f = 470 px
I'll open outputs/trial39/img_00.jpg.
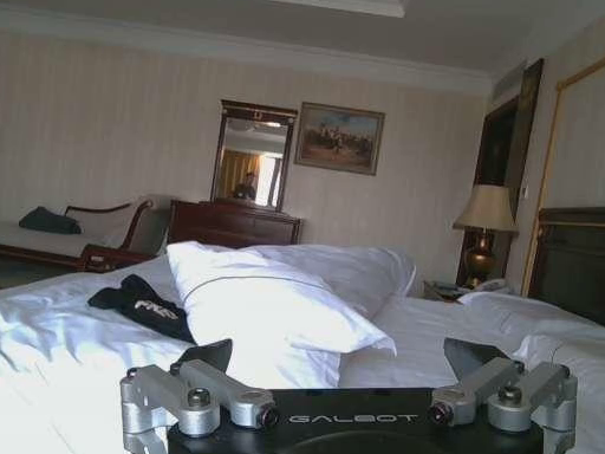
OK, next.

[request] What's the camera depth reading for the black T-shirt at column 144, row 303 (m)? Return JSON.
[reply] {"value_m": 1.21}
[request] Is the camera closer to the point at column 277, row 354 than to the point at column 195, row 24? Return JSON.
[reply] {"value": true}
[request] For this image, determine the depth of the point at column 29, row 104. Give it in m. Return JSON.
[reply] {"value_m": 4.52}
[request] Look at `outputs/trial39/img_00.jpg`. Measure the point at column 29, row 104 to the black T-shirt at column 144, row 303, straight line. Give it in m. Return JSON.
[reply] {"value_m": 4.21}
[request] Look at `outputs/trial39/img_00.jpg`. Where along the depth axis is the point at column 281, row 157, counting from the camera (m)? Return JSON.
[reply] {"value_m": 4.37}
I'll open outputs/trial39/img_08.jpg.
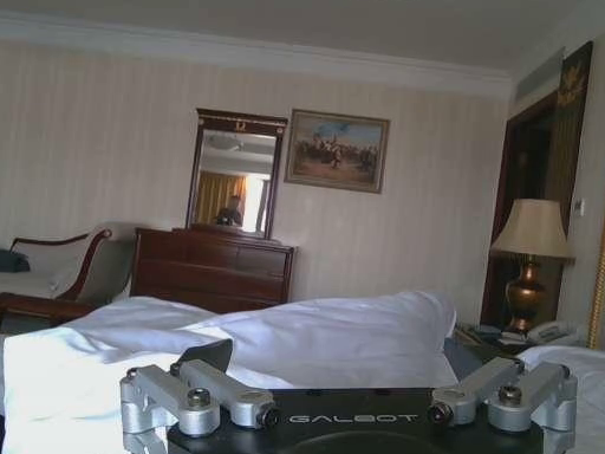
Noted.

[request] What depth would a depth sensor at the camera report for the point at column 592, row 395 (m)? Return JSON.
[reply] {"value_m": 1.34}
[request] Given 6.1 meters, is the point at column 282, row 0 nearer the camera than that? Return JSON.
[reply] {"value": true}
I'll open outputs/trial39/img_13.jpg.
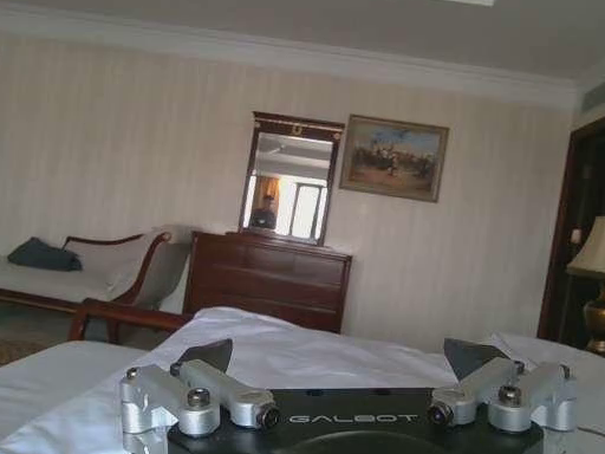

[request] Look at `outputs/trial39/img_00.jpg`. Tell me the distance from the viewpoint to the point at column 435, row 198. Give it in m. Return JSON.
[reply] {"value_m": 4.31}
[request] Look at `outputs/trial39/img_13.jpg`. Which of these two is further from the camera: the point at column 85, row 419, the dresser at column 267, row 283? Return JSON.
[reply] {"value": "dresser at column 267, row 283"}
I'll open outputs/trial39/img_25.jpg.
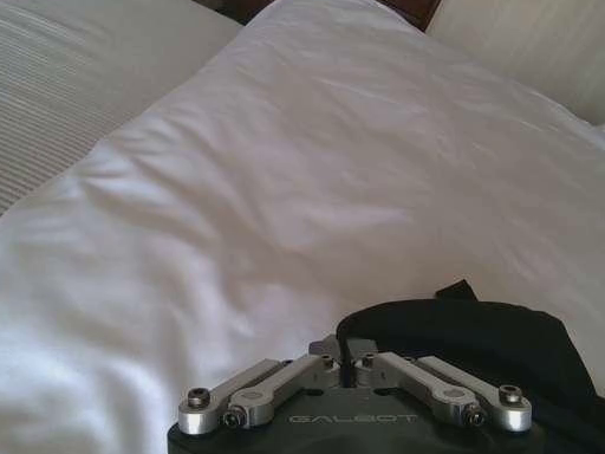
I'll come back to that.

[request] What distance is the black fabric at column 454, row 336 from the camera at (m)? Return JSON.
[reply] {"value_m": 0.27}
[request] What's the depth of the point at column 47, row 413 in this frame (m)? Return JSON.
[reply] {"value_m": 0.18}
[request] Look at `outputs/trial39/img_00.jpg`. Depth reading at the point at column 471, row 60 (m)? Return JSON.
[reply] {"value_m": 4.01}
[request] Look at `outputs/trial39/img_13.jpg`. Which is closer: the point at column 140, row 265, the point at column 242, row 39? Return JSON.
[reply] {"value": "point at column 140, row 265"}
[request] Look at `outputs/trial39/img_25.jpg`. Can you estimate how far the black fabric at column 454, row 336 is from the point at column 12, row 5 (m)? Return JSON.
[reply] {"value_m": 0.97}
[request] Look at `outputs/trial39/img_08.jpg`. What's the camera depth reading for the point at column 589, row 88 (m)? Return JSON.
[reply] {"value_m": 2.46}
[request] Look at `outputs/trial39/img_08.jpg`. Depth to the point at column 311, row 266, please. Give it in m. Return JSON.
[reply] {"value_m": 3.69}
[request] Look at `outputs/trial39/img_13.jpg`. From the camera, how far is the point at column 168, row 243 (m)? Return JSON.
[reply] {"value_m": 3.06}
